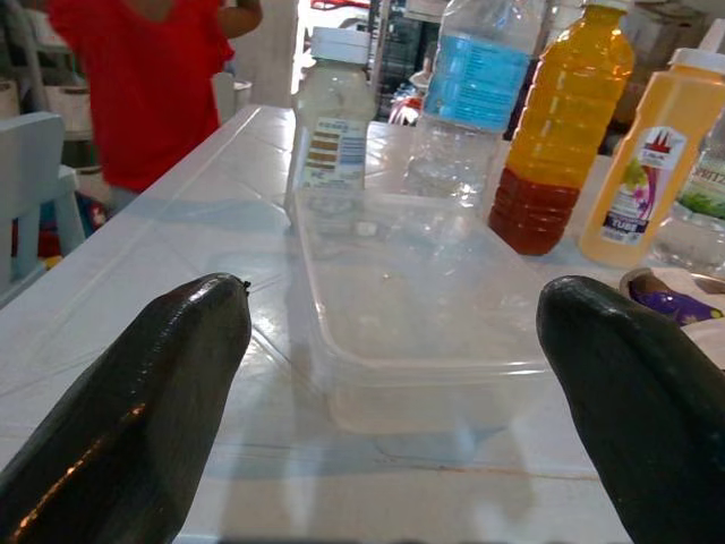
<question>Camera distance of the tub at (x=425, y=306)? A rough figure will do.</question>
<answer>Roughly 0.28 m.</answer>
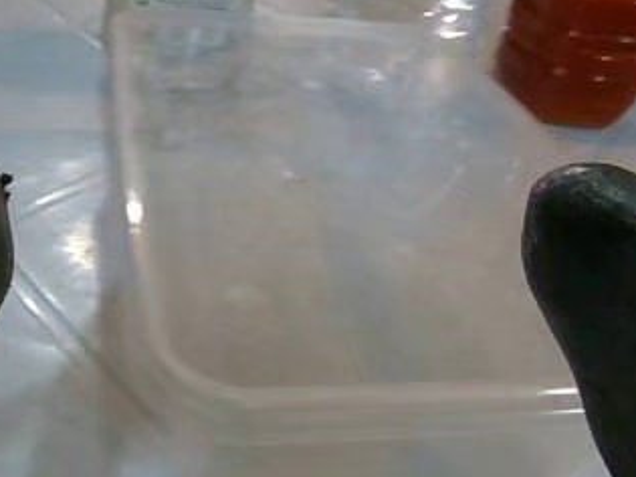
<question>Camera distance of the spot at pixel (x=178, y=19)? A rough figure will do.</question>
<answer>Roughly 0.26 m.</answer>
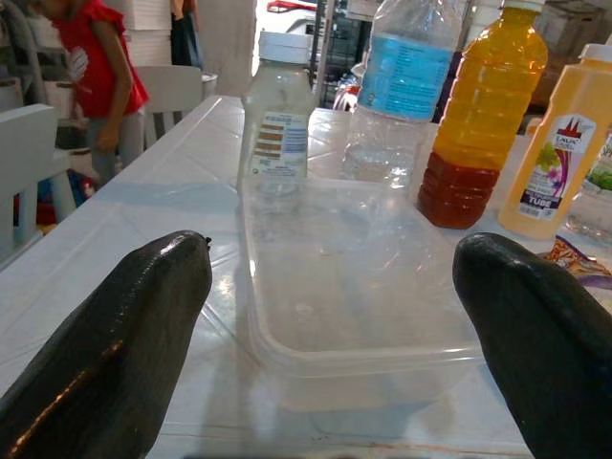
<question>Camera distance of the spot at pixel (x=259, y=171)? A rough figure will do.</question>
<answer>Roughly 0.30 m.</answer>
